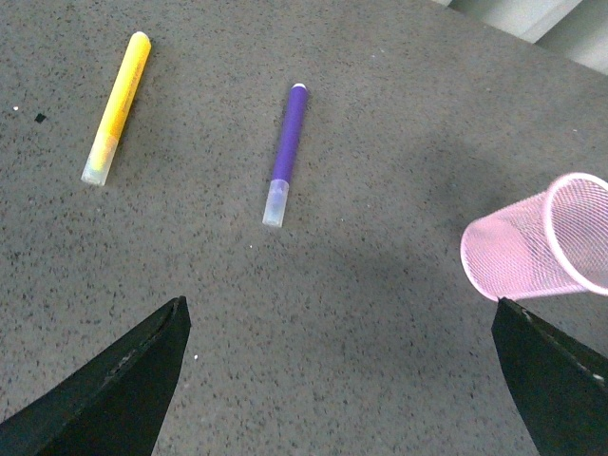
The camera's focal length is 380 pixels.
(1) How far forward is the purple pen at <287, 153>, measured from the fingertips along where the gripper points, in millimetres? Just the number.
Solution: 223
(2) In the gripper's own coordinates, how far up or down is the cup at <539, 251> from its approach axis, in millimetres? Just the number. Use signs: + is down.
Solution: 70
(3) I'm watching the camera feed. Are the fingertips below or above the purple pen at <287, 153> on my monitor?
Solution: Below
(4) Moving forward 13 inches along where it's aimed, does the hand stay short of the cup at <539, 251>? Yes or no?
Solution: No
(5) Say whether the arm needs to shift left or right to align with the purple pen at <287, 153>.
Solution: left
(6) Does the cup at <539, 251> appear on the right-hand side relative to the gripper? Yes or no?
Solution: Yes
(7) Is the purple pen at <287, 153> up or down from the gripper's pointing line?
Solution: down
